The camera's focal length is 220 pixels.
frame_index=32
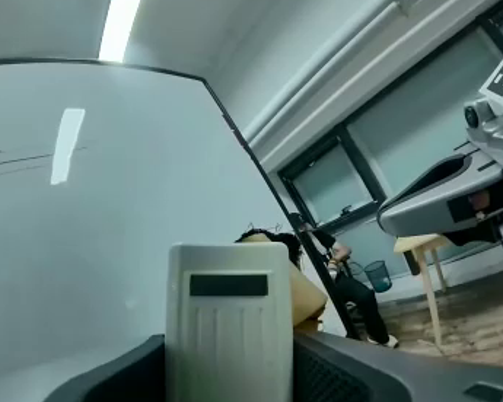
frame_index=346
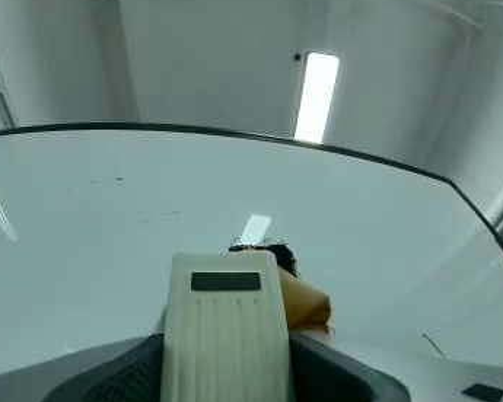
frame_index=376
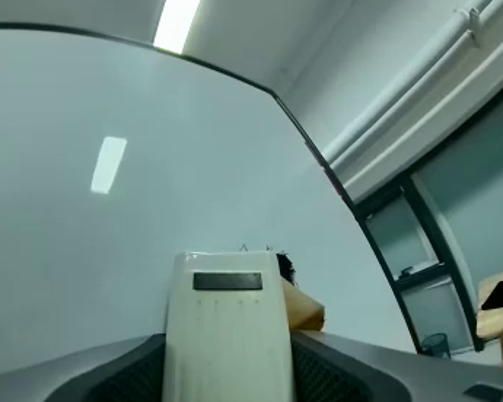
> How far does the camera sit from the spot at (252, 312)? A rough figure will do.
around 81 mm
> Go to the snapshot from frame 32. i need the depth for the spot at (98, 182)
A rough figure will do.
around 295 mm
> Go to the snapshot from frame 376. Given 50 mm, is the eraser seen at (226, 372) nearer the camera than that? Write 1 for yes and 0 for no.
0
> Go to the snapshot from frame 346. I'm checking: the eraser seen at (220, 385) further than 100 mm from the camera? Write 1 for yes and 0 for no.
0
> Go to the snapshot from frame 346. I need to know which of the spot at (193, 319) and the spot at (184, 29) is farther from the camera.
the spot at (184, 29)
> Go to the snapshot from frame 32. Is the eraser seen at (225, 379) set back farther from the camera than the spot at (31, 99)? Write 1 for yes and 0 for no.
0
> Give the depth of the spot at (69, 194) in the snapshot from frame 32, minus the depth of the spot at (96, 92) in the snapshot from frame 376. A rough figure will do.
105 mm
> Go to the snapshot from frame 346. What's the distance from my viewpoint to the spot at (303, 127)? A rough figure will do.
around 1452 mm
